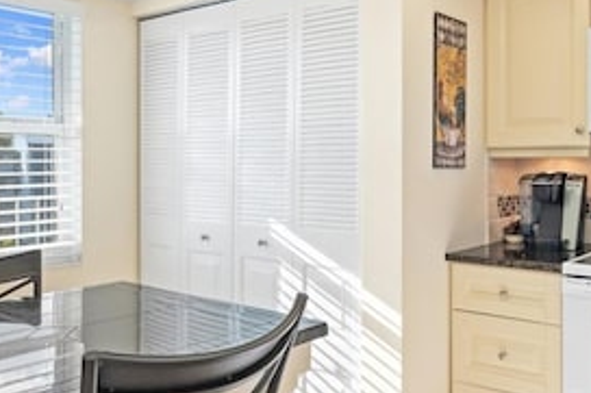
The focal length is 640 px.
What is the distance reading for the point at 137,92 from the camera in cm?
367

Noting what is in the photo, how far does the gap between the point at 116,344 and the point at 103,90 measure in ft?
7.32

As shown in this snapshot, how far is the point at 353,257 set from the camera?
265cm

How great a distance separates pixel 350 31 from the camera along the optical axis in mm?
2619

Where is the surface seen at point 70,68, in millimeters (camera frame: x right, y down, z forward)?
(-1132, -665, 3434)

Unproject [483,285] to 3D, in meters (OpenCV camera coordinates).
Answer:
(0.79, 0.37, 2.62)

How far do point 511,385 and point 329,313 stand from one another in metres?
0.80

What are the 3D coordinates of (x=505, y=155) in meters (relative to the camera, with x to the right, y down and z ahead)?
(1.00, -0.20, 2.95)

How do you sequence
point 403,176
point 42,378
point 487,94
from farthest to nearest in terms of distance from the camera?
point 487,94
point 403,176
point 42,378

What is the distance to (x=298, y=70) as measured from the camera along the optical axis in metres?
2.82

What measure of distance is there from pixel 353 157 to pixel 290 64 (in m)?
0.54

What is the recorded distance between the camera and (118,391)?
106 cm

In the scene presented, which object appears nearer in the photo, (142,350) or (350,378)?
(142,350)

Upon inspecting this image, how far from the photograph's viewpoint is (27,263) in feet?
7.49

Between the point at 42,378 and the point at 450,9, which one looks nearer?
the point at 42,378

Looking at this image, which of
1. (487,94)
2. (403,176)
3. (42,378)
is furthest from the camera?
(487,94)

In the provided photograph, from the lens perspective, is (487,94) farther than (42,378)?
Yes

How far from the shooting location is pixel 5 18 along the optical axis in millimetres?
3208

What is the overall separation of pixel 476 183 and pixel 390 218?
2.20 ft

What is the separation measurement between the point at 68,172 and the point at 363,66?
1.73 m

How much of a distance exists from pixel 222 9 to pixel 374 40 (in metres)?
0.97

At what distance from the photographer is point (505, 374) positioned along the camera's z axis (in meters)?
2.57

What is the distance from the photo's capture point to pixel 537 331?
2460 millimetres
